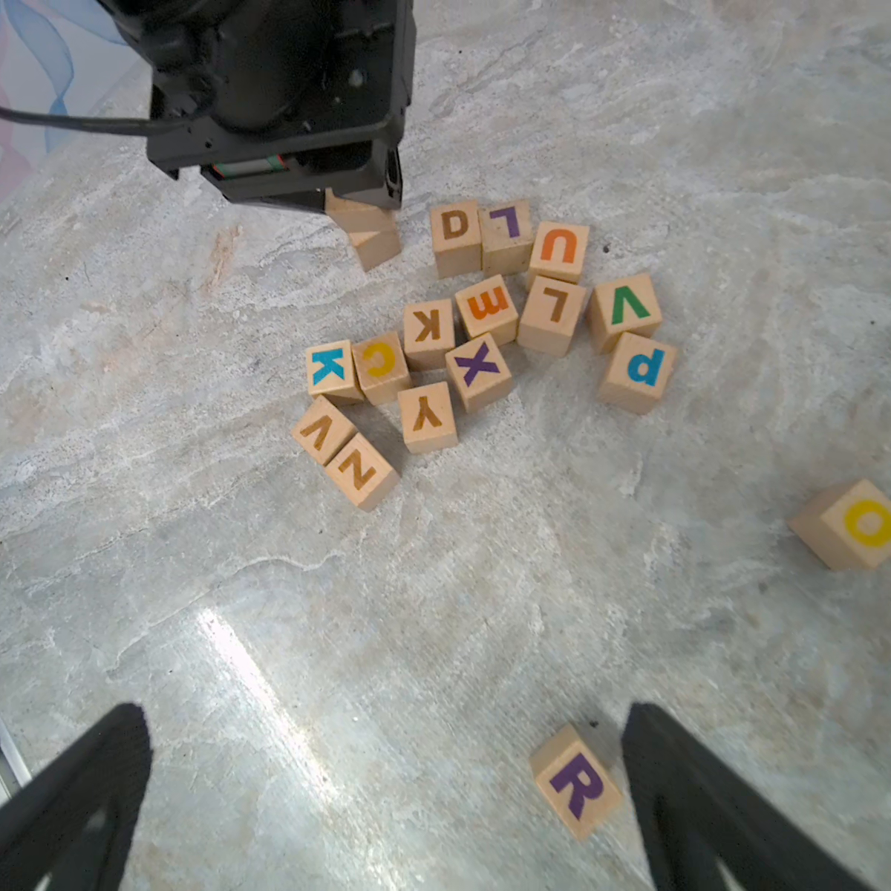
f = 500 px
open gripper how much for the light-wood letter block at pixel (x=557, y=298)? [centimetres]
3.1 centimetres
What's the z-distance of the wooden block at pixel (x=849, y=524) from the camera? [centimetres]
23.7 centimetres
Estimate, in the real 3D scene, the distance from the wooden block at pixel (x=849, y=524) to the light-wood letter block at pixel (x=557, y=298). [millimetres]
175 millimetres
